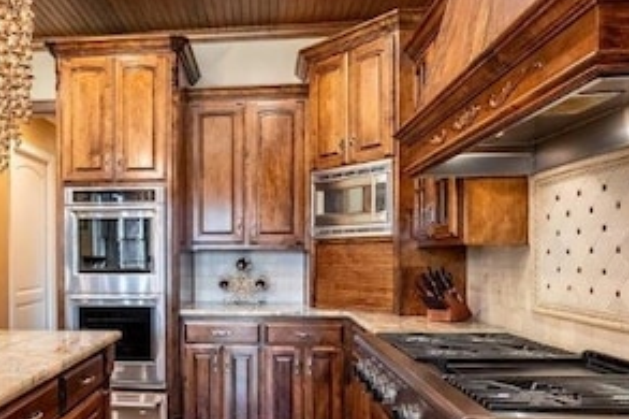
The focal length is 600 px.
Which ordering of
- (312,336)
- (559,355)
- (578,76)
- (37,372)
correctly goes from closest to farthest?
(578,76), (37,372), (559,355), (312,336)

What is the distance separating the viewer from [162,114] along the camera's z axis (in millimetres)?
4005

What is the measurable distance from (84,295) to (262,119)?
182 cm

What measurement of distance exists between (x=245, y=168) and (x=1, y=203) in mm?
2603

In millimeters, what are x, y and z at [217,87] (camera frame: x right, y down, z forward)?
(-764, -920, 4609)

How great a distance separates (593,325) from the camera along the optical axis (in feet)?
7.88

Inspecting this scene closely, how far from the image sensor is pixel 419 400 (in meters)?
1.87

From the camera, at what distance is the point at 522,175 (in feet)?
9.91

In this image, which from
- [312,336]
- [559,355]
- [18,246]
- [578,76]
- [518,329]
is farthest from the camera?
[18,246]

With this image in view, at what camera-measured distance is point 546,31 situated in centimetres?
158

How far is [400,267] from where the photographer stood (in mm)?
3898

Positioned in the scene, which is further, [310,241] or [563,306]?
[310,241]

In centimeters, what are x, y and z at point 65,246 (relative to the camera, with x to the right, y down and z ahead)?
(-171, 25, 386)

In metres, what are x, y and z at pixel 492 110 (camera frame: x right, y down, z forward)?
(0.50, -0.28, 1.94)

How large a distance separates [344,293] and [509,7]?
2.69 m

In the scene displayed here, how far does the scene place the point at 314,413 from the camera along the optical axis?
3.91m

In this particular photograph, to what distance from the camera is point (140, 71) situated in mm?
4038

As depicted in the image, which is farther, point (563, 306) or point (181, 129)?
point (181, 129)

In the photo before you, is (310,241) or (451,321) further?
(310,241)

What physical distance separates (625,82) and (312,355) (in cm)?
278

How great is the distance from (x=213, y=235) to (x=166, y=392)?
119 cm

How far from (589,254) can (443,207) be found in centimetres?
103

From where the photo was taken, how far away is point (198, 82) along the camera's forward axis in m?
4.73
